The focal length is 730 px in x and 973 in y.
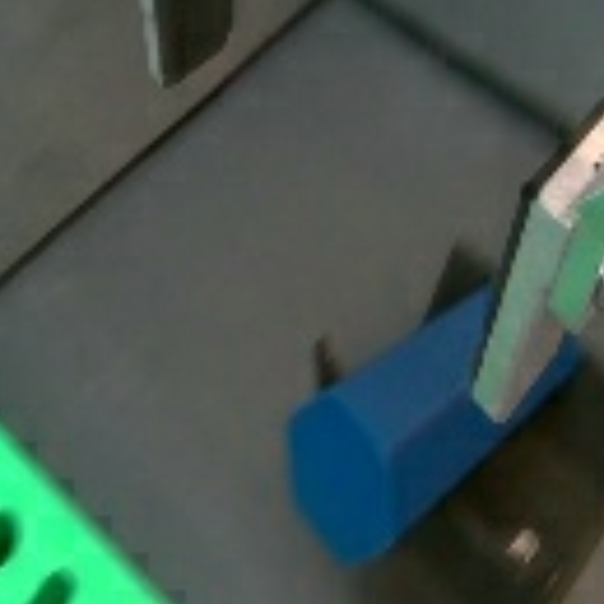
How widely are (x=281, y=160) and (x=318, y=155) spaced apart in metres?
0.024

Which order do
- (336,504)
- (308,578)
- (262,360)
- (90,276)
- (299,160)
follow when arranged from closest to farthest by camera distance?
(336,504)
(308,578)
(262,360)
(90,276)
(299,160)

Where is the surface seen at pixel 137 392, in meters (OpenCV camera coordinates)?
(-0.092, 0.038, 0.405)

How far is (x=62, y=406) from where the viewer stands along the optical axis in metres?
0.404

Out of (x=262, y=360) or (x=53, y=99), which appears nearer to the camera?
(x=262, y=360)

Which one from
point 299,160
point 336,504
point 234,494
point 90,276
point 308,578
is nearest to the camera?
point 336,504

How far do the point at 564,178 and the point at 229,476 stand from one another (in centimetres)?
29.1

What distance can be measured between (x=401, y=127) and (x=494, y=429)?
231 millimetres

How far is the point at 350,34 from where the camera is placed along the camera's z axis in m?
0.534

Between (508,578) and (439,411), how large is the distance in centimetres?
6.3

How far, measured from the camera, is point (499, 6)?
1.585 feet

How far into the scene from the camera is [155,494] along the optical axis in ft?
1.227

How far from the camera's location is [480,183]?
0.456 m

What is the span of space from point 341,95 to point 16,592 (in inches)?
12.60

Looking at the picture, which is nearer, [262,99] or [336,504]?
[336,504]

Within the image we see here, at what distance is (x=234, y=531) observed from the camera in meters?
0.361

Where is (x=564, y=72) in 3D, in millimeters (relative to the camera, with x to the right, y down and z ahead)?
(163, -107, 460)

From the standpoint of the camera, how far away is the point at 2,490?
32.6cm

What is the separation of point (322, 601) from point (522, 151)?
253mm

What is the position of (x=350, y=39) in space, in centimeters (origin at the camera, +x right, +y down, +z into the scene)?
(3.5, -14.2, 53.1)

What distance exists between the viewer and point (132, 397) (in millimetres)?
403

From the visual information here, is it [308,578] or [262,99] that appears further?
[262,99]

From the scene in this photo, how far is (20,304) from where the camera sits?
44.1 cm
